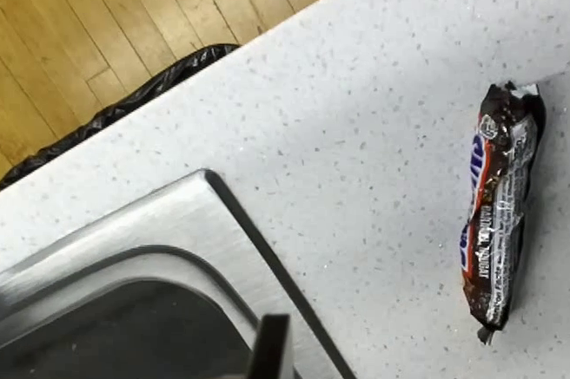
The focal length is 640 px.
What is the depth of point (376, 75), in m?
0.324
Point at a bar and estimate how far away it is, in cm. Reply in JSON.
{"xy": [500, 211], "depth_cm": 32.4}
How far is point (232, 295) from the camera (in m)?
0.374
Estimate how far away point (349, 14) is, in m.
0.313
